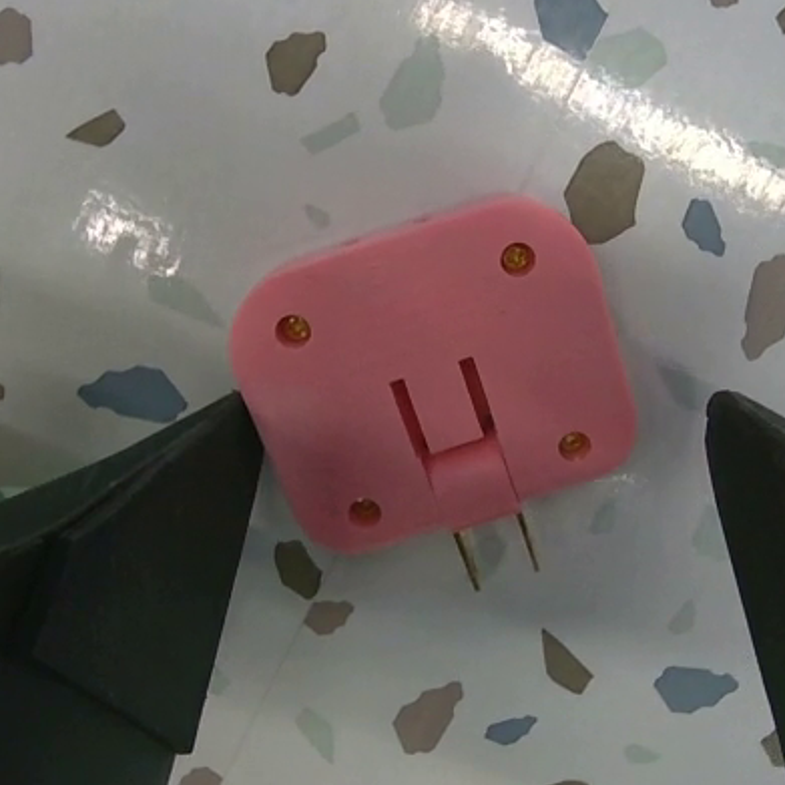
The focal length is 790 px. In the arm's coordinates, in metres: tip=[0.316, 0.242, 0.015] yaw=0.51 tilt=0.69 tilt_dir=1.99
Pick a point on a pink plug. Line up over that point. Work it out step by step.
Pink plug: pixel (426, 366)
Where the gripper would land: (482, 412)
Error right in the picture ≈ -0.010 m
Error up in the picture ≈ 0.013 m
Picture right, in the arm's axes = (cos(yaw), sin(yaw)) = (cos(0.51), sin(0.51)) = (0.873, 0.488)
Picture up, in the arm's axes = (-sin(yaw), cos(yaw)) = (-0.488, 0.873)
Move = error right * picture right + error up * picture up = -0.010 * (0.873, 0.488) + 0.013 * (-0.488, 0.873) = (-0.015, 0.006) m
Goal = tip + move = (0.316, 0.242) + (-0.015, 0.006) = (0.301, 0.248) m
Length of the move = sqrt((-0.015)^2 + 0.006^2) = 0.016 m
Lined up already (within 0.02 m)? 0.016 < 0.02, so yes
